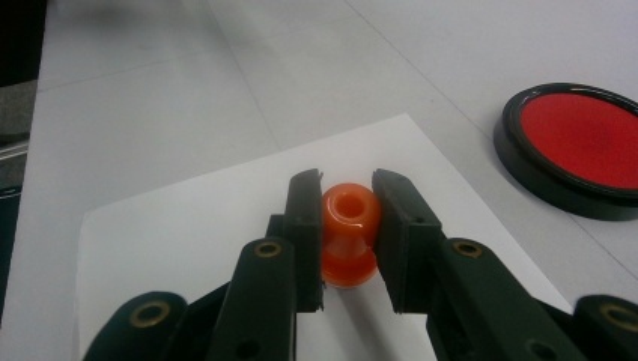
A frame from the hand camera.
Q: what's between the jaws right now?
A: A small orange spool-shaped plastic piece is between the jaws.
Q: Can you tell me whether the point at (255, 121) or the point at (435, 266) is closer to the camera?
A: the point at (435, 266)
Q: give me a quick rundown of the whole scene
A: A dark two-jaw gripper has a small orange spool-shaped piece between its jaws, above a white sheet on a pale grey tabletop. A round red pad in a black case sits to the right, partly cut off by the frame. The table edge is on the left, with a darker area beyond it.
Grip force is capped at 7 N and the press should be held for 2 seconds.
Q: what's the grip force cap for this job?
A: 7 N
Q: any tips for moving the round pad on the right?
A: Grip it by its black rim and keep it level, staying off the red surface in case it's inked.
